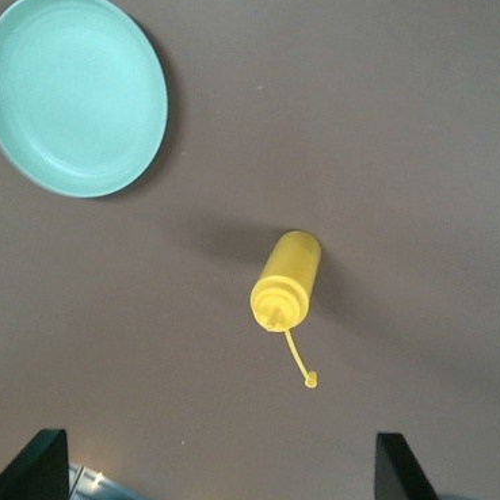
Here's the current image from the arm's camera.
Where's the yellow squeeze bottle at (282, 287) relative to the claw, left or right?
right
How much further along its pointing direction must the tool tip go to reach the level of the yellow squeeze bottle at (282, 287)? Use inches.
around 10.0 inches
